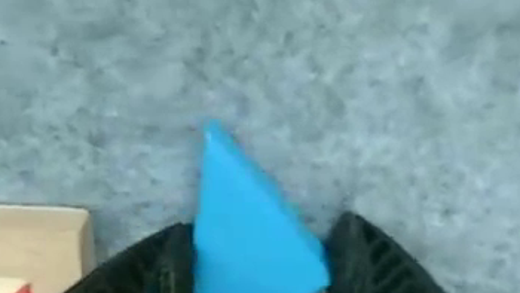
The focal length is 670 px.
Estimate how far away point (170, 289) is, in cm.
10.4
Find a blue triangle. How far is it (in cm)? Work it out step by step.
Position in the image: (248, 244)
Edge pixels: (194, 244), (325, 259)
Size in the image = sqrt((325 - 194)^2 + (259 - 244)^2) = 132 px
Physical size: about 2.2 cm
Distance from the camera = focal length * physical size / size in the image = 670 * 2.2 / 132 = 11.2 cm
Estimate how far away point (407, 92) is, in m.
0.104
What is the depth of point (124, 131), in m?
0.109
